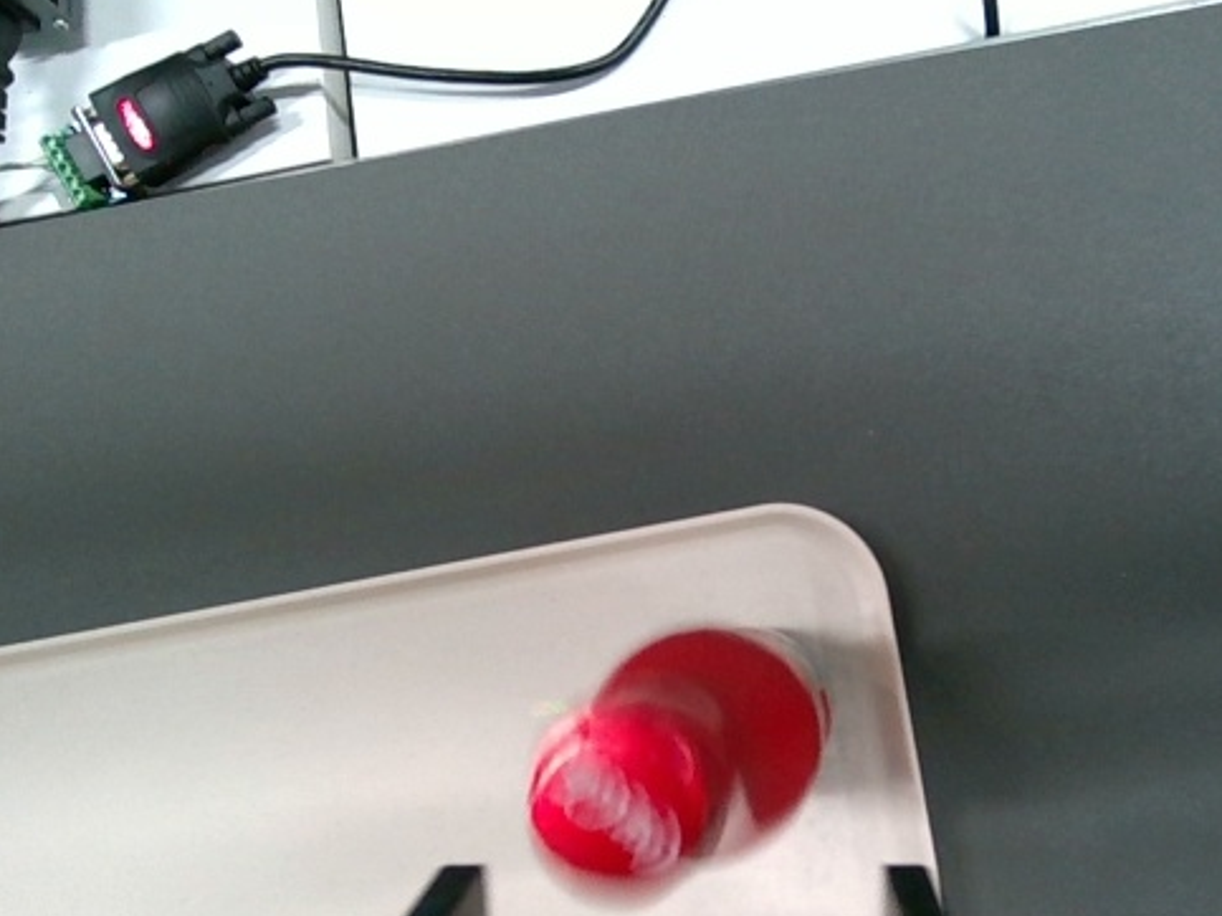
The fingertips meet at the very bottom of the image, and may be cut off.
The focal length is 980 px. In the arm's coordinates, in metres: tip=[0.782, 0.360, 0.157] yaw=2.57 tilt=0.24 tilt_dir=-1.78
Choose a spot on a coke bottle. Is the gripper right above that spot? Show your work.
Coke bottle: pixel (679, 765)
Going straight down, the gripper lands at: (752, 786)
Offset right in the picture ≈ 0.005 m (measured in the arm's xy plane; from this camera angle, the point appears left of the landing spot)
Offset up in the picture ≈ 0.024 m
Picture right, in the arm's axes = (cos(yaw), sin(yaw)) = (cos(2.57), sin(2.57)) = (-0.841, 0.541)
Picture up, in the arm's axes = (-sin(yaw), cos(yaw)) = (-0.541, -0.841)
Move = offset right * picture right + offset up * picture up = 0.005 * (-0.841, 0.541) + 0.024 * (-0.541, -0.841) = (-0.017, -0.017) m
Goal = tip + move = (0.782, 0.360) + (-0.017, -0.017) = (0.765, 0.343) m
Length of the move = sqrt((-0.017)^2 + (-0.017)^2) = 0.024 m
Lined up (within 0.02 m)? 0.024 >= 0.02, so no
